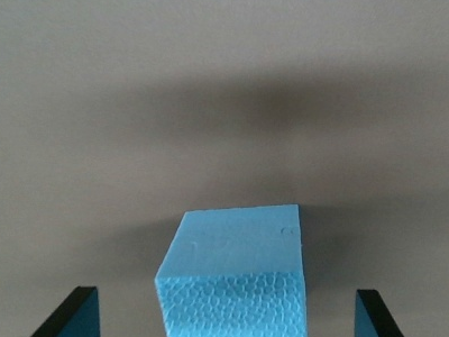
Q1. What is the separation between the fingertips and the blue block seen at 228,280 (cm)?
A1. 1.4 centimeters

